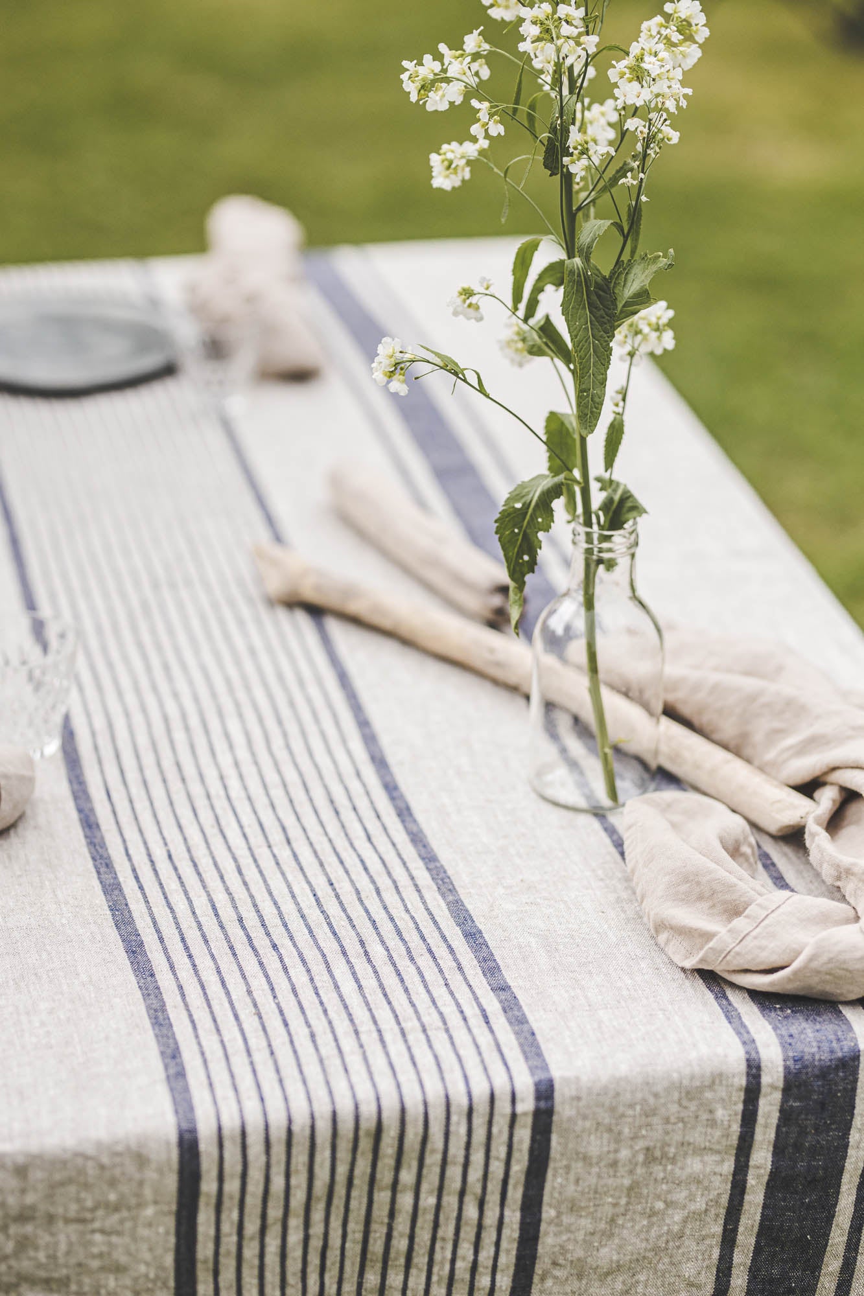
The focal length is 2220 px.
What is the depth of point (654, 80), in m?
1.010
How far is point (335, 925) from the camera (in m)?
1.055
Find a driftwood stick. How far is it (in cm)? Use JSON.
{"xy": [516, 676], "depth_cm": 123.0}
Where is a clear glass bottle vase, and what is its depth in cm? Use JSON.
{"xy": [597, 679], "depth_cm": 112.7}
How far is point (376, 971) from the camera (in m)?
1.028
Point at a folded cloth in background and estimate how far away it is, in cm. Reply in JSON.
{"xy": [257, 284], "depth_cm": 163.0}
